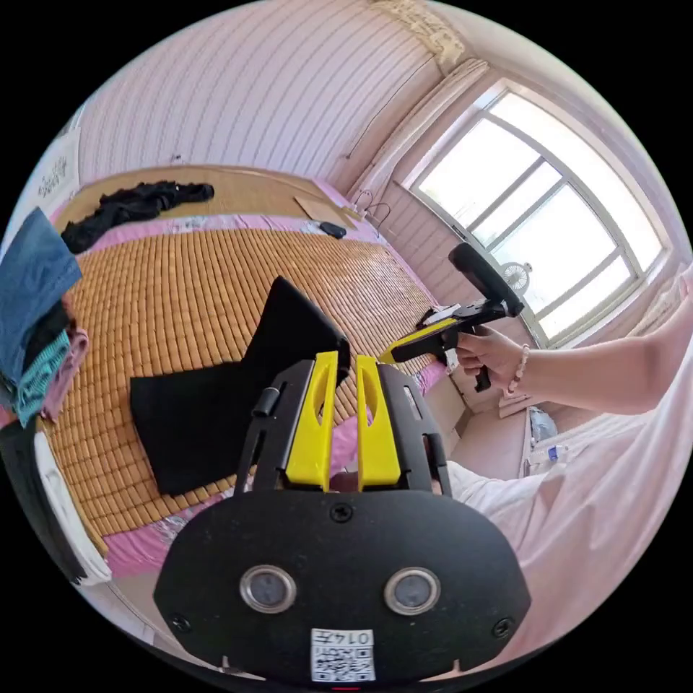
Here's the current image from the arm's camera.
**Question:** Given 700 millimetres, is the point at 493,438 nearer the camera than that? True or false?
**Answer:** false

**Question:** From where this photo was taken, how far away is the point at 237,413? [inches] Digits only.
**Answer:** 15.4

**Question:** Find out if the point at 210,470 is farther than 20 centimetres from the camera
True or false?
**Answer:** true

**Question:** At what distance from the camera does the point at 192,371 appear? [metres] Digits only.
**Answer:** 0.381

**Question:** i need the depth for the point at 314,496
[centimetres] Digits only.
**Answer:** 5.0

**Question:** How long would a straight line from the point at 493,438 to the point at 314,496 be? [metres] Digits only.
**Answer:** 1.768

